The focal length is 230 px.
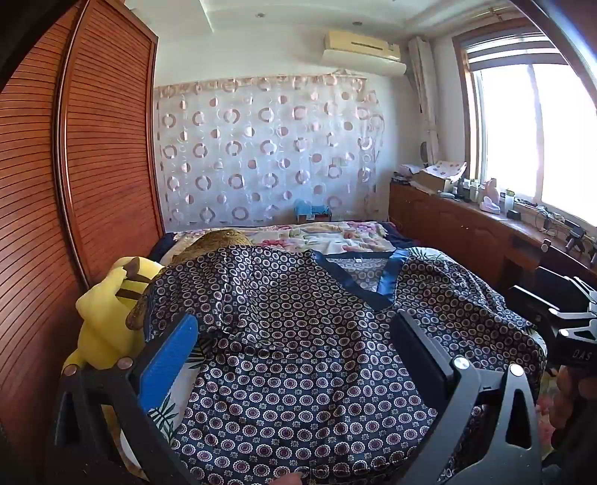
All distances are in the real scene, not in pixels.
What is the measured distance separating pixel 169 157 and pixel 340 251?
1.743 m

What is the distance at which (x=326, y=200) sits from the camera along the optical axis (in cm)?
212.3

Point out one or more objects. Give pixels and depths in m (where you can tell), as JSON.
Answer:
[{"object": "yellow plush toy", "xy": [108, 317], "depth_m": 0.373}, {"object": "brown slatted wardrobe", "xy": [74, 168]}, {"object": "floral quilt", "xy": [335, 234], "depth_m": 1.364}]

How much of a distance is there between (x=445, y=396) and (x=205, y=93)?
2309 mm

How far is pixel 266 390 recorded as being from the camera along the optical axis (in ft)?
0.756

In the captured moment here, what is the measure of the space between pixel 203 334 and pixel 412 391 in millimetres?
268

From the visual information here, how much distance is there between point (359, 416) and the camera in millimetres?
187

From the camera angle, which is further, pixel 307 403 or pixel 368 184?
pixel 368 184

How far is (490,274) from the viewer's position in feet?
3.426

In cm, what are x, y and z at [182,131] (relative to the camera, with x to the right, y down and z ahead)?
(-100.3, -108.9, 171.5)

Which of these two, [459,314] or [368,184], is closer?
[459,314]

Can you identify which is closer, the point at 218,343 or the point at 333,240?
the point at 218,343

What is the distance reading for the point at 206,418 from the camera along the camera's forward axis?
0.621 feet

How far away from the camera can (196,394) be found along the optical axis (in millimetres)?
216

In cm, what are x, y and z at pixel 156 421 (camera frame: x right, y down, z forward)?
(-15.6, 19.6, 17.6)

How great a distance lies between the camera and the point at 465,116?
128.6 cm

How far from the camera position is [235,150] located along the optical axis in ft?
6.108

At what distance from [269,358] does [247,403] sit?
7.4cm
